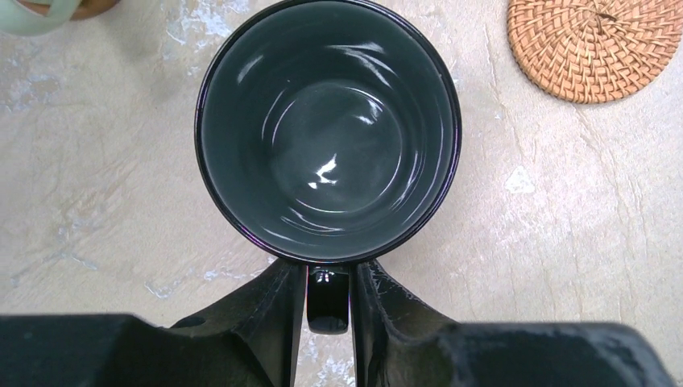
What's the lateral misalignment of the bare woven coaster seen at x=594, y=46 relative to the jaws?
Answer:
5.9 inches to the right.
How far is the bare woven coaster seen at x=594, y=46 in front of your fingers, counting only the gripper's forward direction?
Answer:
4.5 inches along the approach axis.
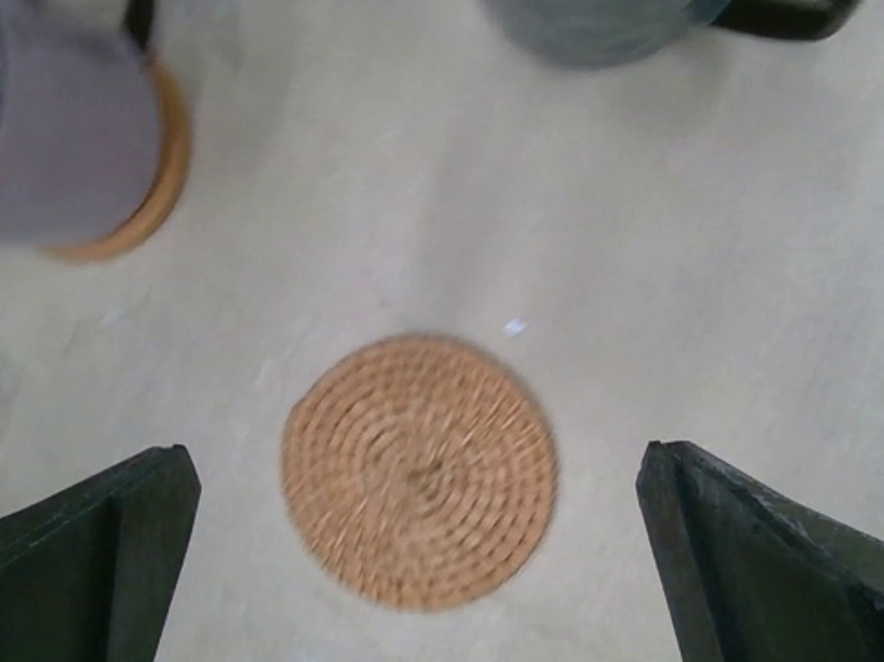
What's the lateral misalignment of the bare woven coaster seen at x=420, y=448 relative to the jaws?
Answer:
0.3 inches to the left.
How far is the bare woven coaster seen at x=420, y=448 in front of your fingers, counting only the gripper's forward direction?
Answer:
2.9 inches along the approach axis.
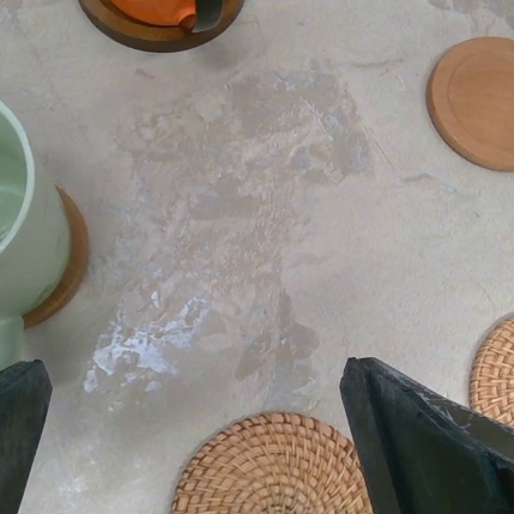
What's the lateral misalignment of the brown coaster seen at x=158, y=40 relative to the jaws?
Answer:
1.2 inches to the left.
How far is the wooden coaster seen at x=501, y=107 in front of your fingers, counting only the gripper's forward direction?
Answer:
8.3 inches along the approach axis.
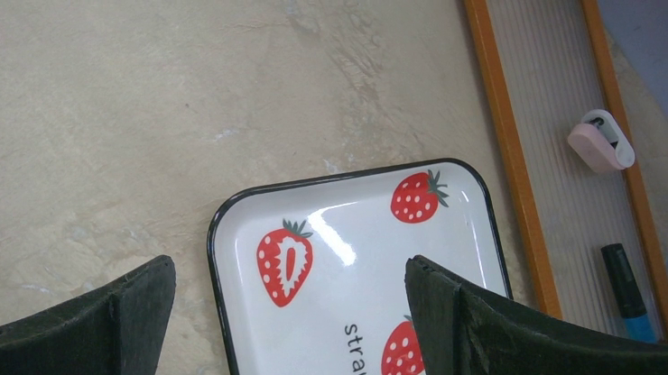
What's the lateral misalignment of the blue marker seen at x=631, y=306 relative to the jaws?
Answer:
13.4 inches to the right.
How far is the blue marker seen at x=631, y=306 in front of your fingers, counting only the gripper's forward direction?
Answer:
3.8 inches along the approach axis.
